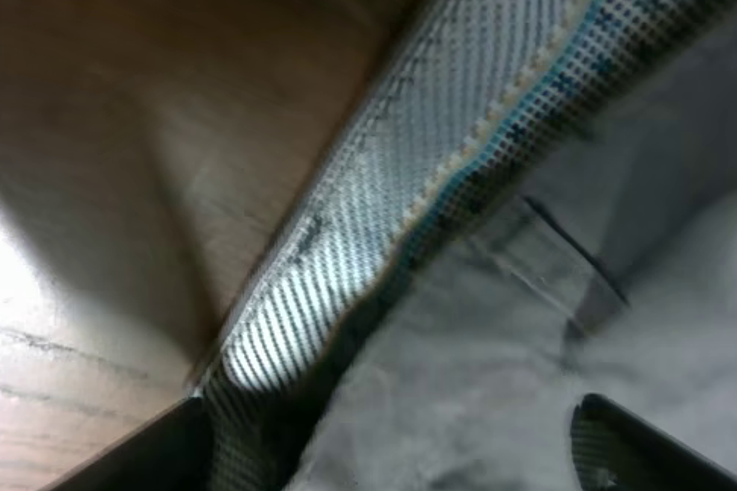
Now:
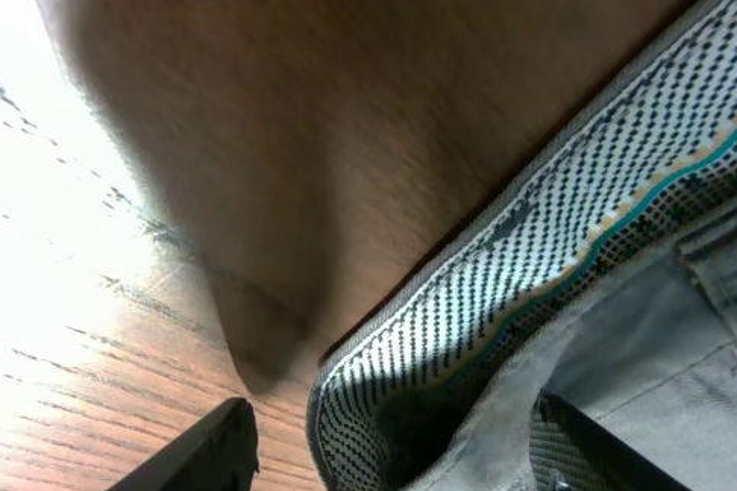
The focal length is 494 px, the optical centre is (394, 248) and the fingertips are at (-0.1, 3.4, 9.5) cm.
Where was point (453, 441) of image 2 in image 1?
[300, 463]
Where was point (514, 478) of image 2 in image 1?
[398, 486]
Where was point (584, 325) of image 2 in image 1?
[409, 330]
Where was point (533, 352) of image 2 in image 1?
[366, 363]
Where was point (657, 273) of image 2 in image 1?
[463, 271]
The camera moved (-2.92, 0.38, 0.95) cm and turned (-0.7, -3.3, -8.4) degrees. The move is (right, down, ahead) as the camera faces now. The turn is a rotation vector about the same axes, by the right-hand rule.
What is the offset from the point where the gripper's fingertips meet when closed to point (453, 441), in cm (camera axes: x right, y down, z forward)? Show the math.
Match in image 1: (300, 463)
Lens distortion: small
With the camera's turn undone = (300, 463) rotated by (0.7, 3.3, 8.4) degrees = (300, 440)
Parallax in x = 300 − 453 = -153 px
Pixels from centre = 300 − 394 = -94 px
Depth = (focal length × move right − pixels from centre × move ahead) / parallax = (494 × (-2.92) − (-94) × 0.95) / (-153) = (-1442.48 − (-89.3)) / (-153) = -1353.18 / (-153) = 8.8 cm
Right of the camera = (x − centre x) × depth / focal length = (453 − 394) × 8.8 / 494 = 1.1 cm
Down from the camera = (y − centre y) × depth / focal length = (441 − 248) × 8.8 / 494 = 3.4 cm
From the fingertips = (right, down, depth) − fingertips = (1.1, 3.4, 8.8) − (-0.1, 3.4, 9.5) = (1.2, 0.0, -0.7) cm
Between the fingers? yes
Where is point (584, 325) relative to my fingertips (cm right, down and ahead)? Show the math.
Match in image 1: (409, 330)
Lens distortion: small
With the camera's turn undone = (409, 330) rotated by (0.7, 3.3, 8.4) degrees = (426, 327)
Parallax in x = 426 − 584 = -158 px
Pixels from centre = 426 − 394 = 32 px
Depth = (focal length × move right − pixels from centre × move ahead) / parallax = (494 × (-2.92) − 32 × 0.95) / (-158) = (-1442.48 − 30.4) / (-158) = -1472.88 / (-158) = 9.3 cm
Right of the camera = (x − centre x) × depth / focal length = (584 − 394) × 9.3 / 494 = 3.6 cm
Down from the camera = (y − centre y) × depth / focal length = (325 − 248) × 9.3 / 494 = 1.4 cm
From the fingertips = (right, down, depth) − fingertips = (3.6, 1.4, 9.3) − (-0.1, 3.4, 9.5) = (3.7, -2.0, -0.2) cm
Between the fingers? no
